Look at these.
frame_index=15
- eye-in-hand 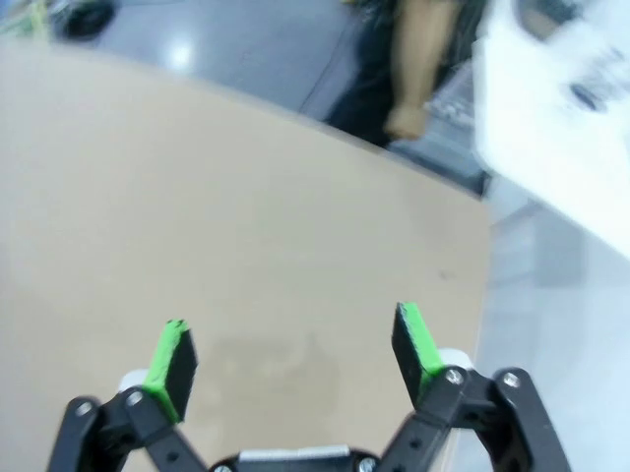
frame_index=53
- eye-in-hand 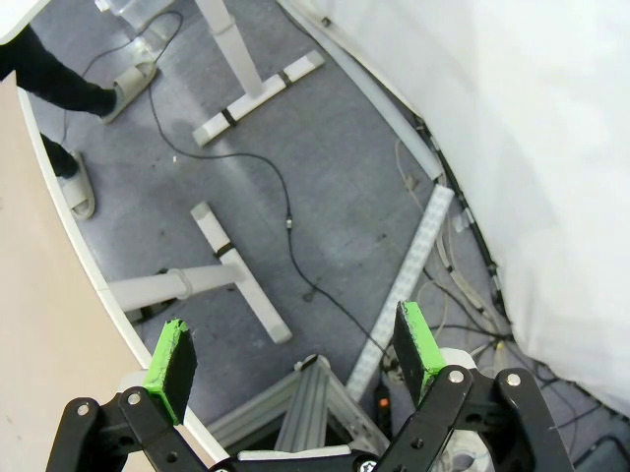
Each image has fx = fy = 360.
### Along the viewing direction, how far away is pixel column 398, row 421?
about 1.044 m

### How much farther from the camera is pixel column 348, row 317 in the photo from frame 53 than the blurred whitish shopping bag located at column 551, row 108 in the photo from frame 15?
0.454 m

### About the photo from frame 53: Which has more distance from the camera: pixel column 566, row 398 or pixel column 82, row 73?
pixel column 82, row 73

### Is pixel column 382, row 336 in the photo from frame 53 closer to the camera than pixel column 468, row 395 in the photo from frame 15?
no

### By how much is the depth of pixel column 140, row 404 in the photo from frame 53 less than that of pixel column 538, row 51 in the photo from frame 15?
0.645 m

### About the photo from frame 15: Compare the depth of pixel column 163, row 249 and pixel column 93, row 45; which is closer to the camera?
pixel column 163, row 249

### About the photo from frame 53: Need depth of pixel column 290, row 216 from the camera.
about 1.155 m

